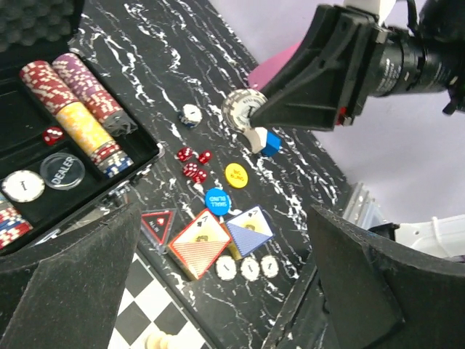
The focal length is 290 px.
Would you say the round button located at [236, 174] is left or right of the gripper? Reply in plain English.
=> Should be right.
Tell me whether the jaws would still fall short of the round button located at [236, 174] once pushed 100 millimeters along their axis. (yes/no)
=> yes
